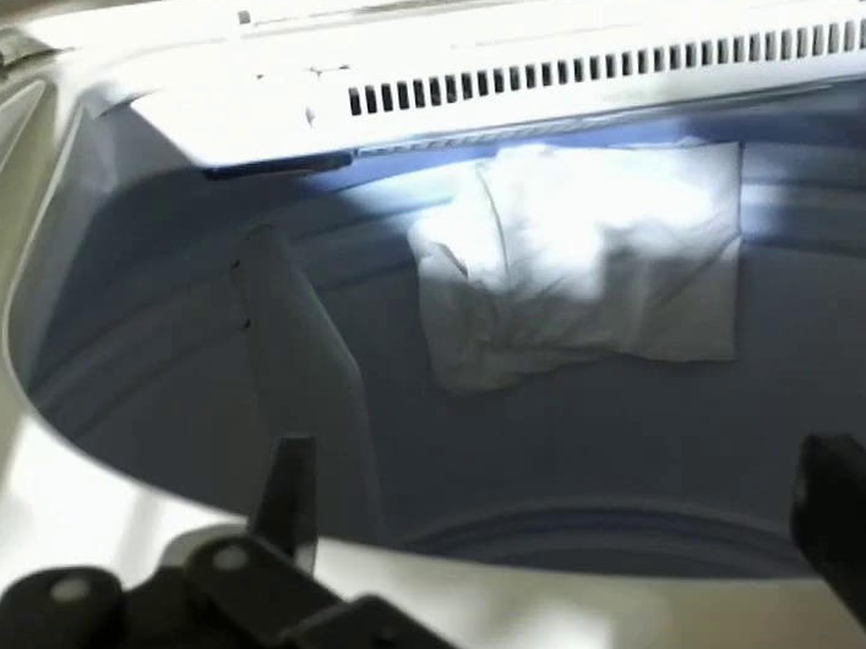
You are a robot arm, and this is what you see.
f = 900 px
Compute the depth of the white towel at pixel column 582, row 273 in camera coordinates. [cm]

The white towel at pixel column 582, row 273 sits about 75 cm away.

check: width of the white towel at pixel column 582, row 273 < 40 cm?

Yes.

